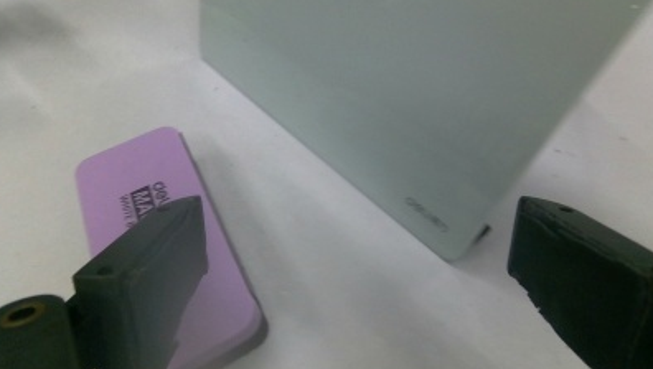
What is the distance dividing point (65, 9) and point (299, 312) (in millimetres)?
327

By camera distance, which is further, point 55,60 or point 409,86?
point 55,60

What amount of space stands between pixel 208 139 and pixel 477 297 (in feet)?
0.531

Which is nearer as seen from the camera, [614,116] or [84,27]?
[614,116]

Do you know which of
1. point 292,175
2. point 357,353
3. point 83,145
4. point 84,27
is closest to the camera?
point 357,353

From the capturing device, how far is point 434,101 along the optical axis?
0.136m

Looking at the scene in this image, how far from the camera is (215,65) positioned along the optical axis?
242 millimetres

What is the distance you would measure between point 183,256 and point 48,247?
0.454 feet

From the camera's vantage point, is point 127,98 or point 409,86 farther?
point 127,98

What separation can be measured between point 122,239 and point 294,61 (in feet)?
0.447

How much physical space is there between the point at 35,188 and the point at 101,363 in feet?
0.597

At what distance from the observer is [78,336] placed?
2.42 inches

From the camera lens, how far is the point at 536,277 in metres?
0.083

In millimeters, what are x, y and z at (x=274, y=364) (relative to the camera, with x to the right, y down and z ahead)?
(-20, 71, 139)

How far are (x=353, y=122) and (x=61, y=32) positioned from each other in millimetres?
265

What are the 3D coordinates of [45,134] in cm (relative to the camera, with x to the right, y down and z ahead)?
(-17.3, -3.1, 21.9)

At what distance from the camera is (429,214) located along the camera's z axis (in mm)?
156

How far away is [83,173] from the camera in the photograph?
0.533ft

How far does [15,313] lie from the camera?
5.7cm

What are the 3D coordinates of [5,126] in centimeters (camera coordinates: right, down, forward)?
(-20.3, -3.7, 22.4)

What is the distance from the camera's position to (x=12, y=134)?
0.220 metres

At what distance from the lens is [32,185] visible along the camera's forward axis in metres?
0.196

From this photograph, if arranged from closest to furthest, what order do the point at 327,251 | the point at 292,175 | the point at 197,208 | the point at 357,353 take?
the point at 197,208 < the point at 357,353 < the point at 327,251 < the point at 292,175
